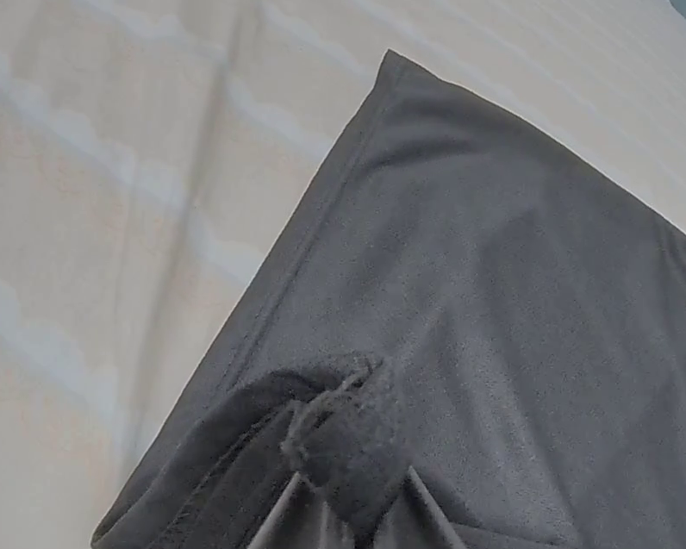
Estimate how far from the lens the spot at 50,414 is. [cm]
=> 13.3 cm from the camera.
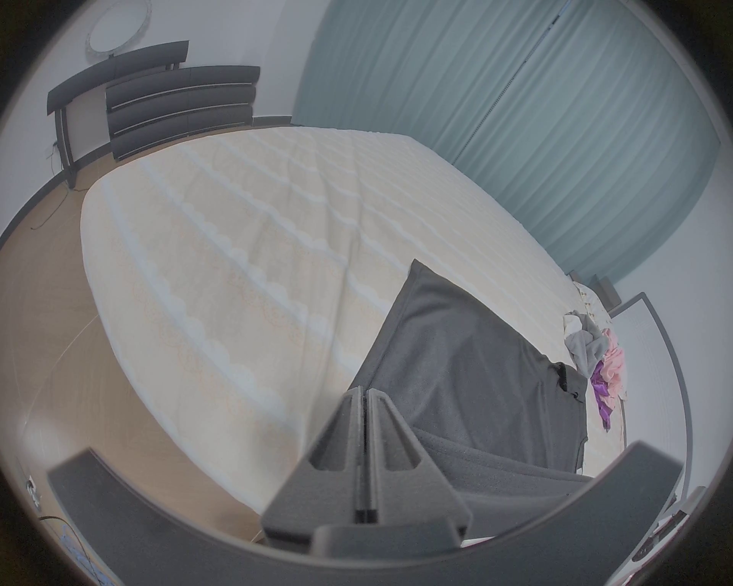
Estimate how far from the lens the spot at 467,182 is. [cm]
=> 89.3 cm from the camera.
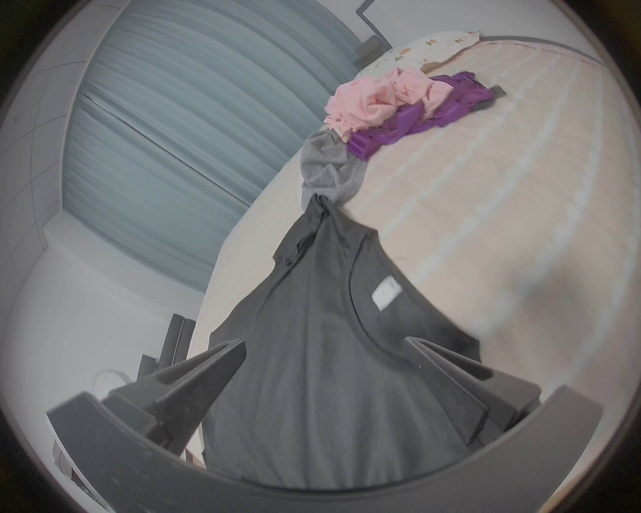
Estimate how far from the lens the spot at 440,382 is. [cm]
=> 5.4 cm from the camera.
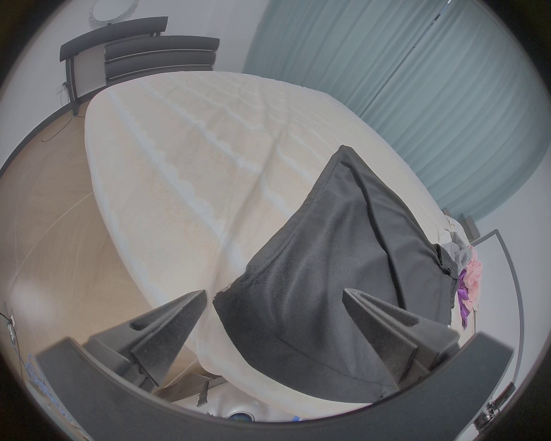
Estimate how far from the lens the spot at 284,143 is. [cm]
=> 23.2 cm from the camera.
